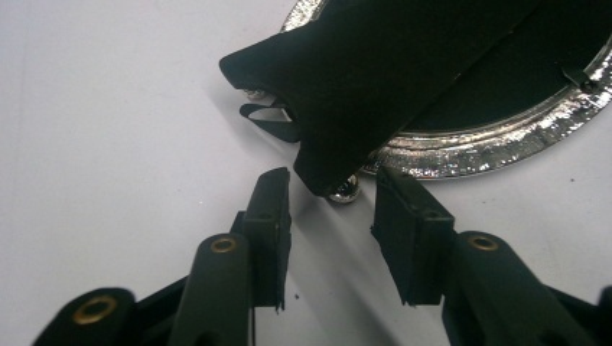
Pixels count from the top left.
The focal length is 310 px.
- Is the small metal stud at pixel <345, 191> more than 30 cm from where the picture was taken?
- no
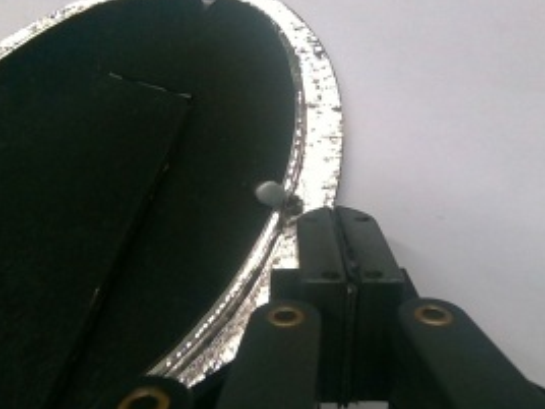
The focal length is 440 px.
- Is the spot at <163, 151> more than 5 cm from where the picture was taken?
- yes
